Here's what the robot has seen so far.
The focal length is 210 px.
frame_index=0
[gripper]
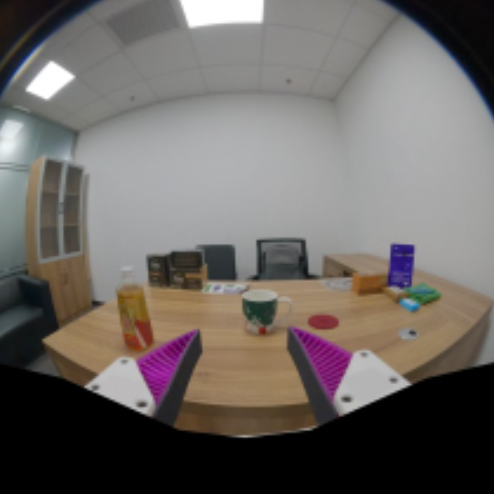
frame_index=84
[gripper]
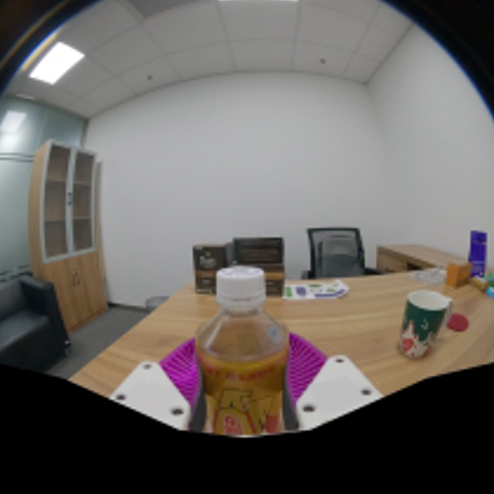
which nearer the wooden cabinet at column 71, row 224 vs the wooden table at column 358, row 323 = the wooden table
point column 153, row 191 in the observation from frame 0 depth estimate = 2.0m
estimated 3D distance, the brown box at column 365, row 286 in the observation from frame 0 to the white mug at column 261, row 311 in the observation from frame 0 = 0.5m
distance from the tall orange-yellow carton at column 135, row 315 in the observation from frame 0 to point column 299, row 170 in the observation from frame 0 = 2.0m
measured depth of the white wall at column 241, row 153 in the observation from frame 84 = 1.7m
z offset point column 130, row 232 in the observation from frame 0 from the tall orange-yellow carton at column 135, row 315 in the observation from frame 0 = 1.6m
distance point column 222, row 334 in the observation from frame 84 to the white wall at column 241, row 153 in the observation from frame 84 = 1.8m
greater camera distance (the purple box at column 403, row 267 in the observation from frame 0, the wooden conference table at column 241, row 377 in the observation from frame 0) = the purple box
